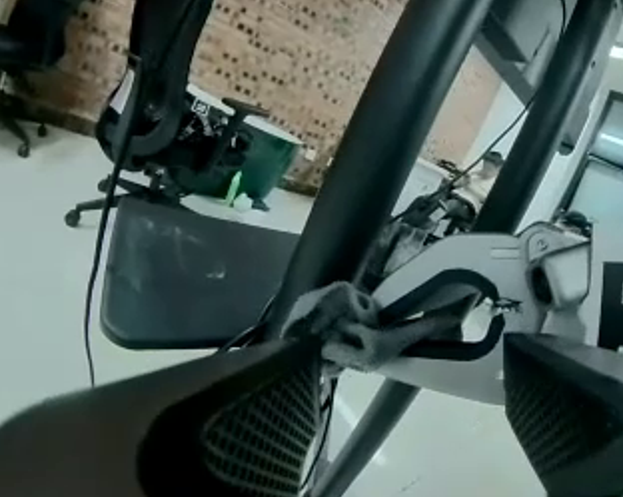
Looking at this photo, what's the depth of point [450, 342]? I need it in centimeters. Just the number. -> 16
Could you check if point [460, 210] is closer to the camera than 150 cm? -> No
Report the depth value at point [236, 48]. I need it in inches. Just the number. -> 81
